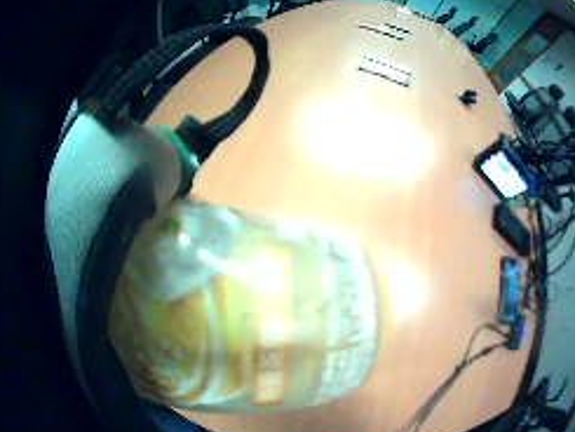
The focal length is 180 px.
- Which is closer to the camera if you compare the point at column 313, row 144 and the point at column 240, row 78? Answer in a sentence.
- The point at column 313, row 144 is closer.
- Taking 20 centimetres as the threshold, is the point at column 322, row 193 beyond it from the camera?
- yep
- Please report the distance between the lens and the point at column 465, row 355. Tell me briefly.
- Looks like 17.3 centimetres.
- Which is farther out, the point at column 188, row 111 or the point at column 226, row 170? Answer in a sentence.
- My answer is the point at column 188, row 111.
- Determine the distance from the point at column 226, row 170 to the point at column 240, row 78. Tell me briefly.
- About 37.0 centimetres, straight-line.
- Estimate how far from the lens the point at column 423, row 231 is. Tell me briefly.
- Somewhere near 28.6 centimetres.
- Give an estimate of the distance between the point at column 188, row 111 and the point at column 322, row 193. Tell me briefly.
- Straight line: 46.7 centimetres.
